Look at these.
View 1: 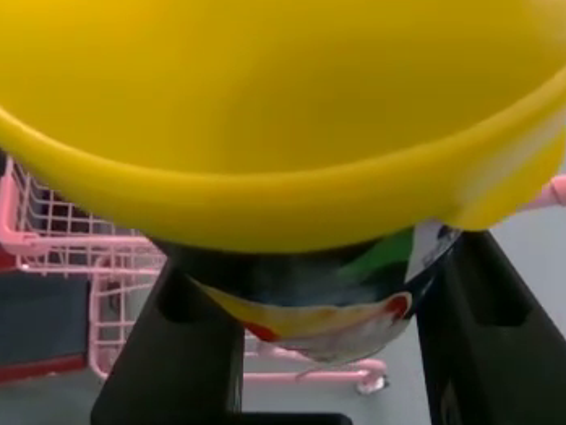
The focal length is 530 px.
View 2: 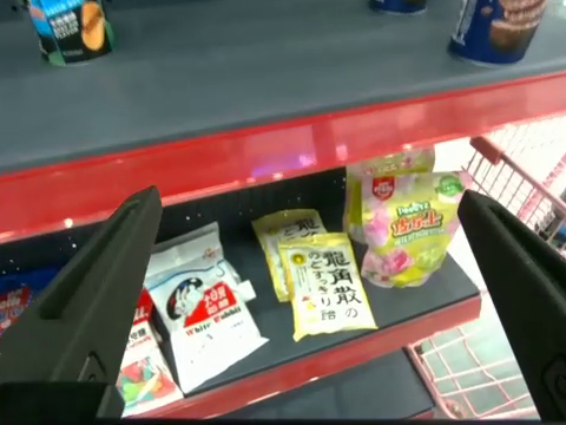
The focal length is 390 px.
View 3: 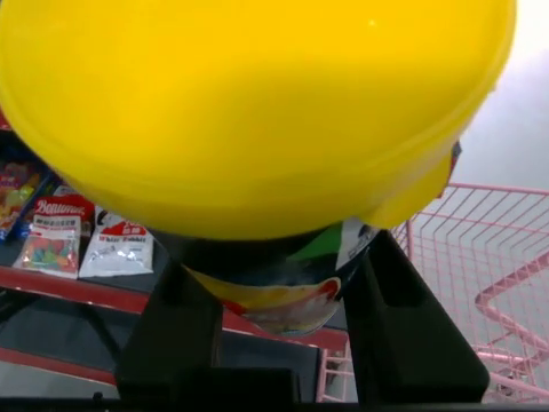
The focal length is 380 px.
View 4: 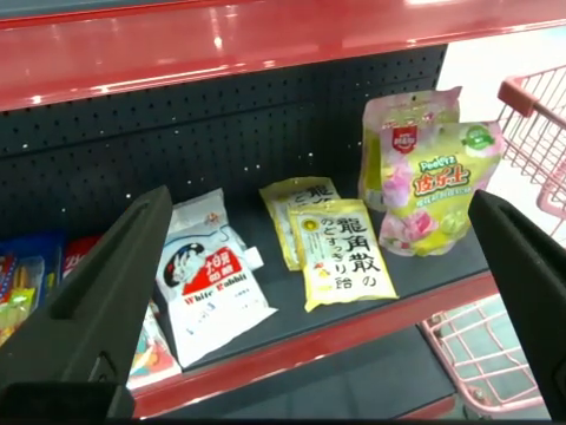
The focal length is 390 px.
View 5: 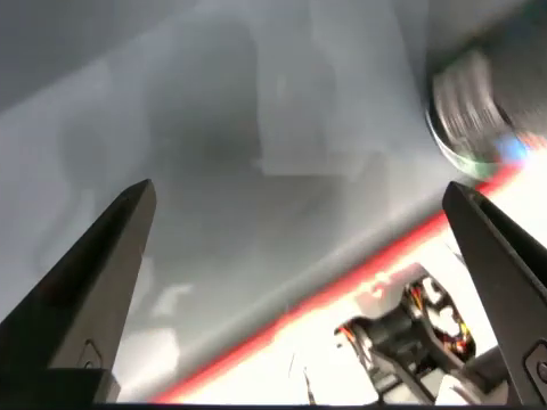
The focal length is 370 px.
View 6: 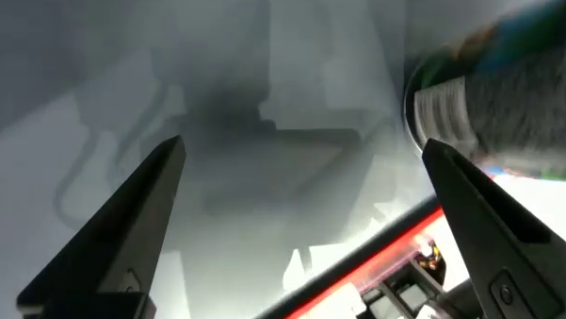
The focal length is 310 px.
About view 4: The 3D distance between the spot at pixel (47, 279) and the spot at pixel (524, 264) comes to 0.607 m.
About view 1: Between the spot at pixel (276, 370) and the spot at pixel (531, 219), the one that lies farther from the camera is the spot at pixel (531, 219).
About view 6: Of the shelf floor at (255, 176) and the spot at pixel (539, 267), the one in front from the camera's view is the spot at pixel (539, 267).
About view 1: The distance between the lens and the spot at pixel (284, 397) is 1.169 m.
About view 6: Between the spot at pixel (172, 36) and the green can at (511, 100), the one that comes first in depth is the green can at (511, 100).
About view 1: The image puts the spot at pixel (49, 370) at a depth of 1.062 m.
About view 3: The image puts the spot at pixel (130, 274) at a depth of 0.682 m.
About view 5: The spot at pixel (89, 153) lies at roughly 0.173 m from the camera.
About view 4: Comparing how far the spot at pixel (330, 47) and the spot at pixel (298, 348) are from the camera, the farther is the spot at pixel (298, 348).
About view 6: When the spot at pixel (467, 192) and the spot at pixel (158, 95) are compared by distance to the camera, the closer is the spot at pixel (467, 192).
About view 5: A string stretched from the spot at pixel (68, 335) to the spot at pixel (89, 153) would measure 0.121 m.
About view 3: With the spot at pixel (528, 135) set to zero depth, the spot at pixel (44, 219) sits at -1.298 m.
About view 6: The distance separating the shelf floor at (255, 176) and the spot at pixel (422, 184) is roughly 0.084 m.
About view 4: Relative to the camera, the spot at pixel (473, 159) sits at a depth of 0.517 m.
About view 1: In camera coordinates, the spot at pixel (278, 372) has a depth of 1.163 m.
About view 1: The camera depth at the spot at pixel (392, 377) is 1.242 m.
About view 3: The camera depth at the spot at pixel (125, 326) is 1.010 m.
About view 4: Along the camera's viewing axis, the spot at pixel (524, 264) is 0.097 m out.
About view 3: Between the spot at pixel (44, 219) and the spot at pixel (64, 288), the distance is 0.146 m.
